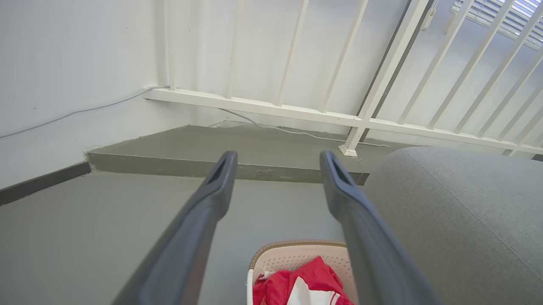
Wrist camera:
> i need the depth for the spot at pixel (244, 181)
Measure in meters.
Looks like 0.779 meters.
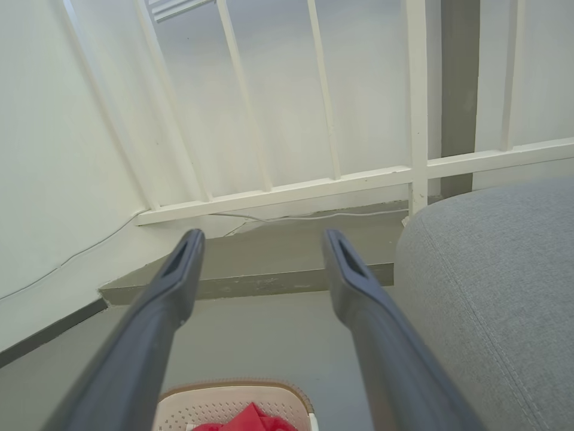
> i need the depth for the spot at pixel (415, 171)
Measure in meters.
Looks like 0.776 meters.
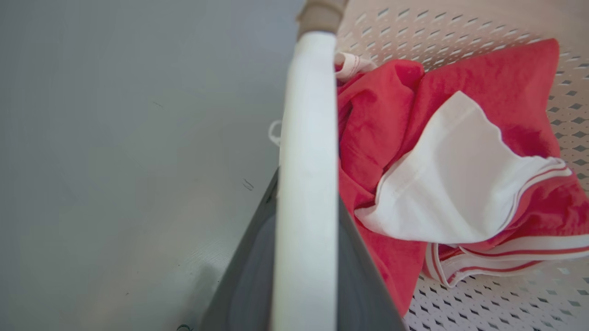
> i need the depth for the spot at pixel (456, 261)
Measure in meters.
Looks like 0.174 meters.
